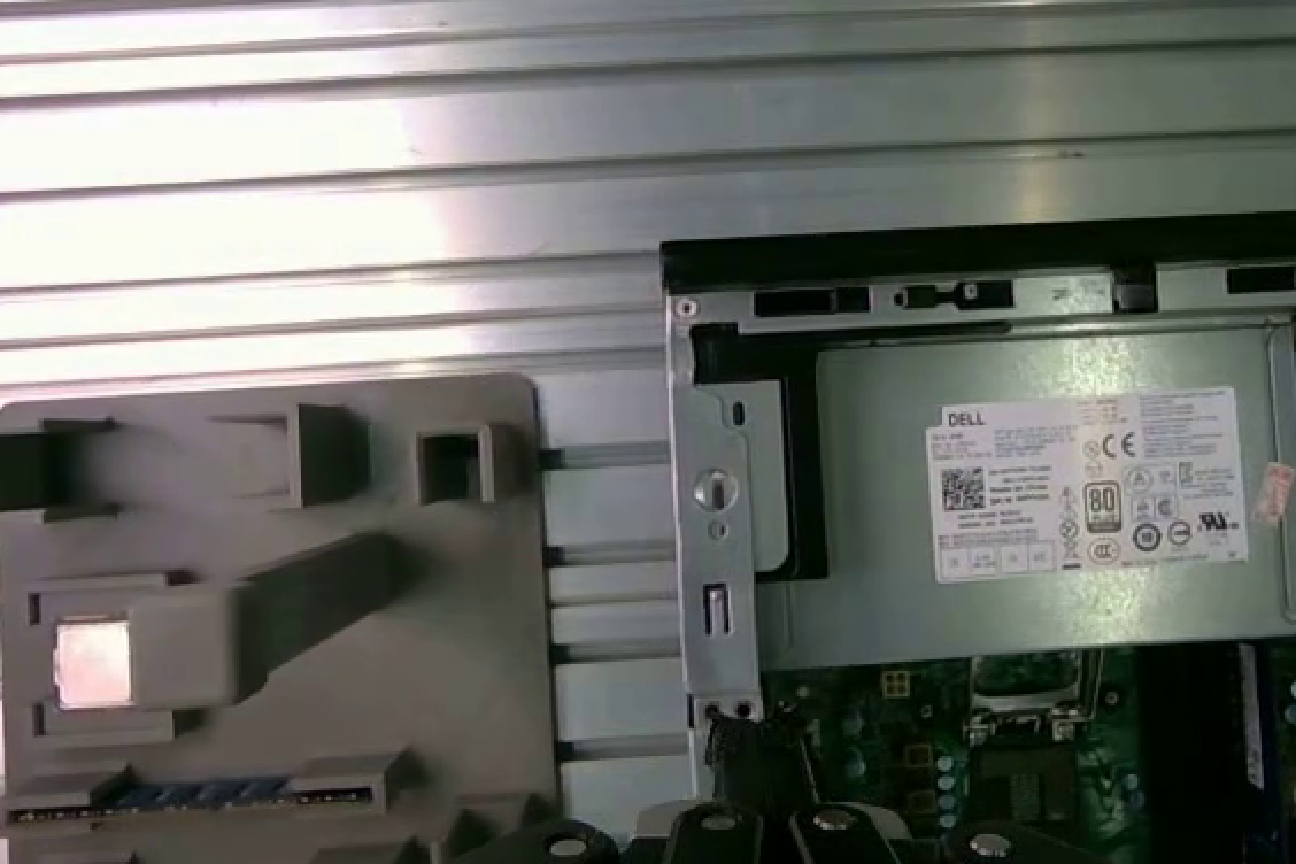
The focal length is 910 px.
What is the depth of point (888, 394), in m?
0.218
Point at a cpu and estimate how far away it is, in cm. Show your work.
Location: (90, 660)
Edge pixels: (93, 621), (93, 708)
Apparent span = 708 - 621 = 87 px
True span ≈ 3.4 cm
Depth = focal length × true span / apparent span = 910 × 3.4 / 87 = 35.6 cm
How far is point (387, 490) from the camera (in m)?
0.367
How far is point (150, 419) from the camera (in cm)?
36.7
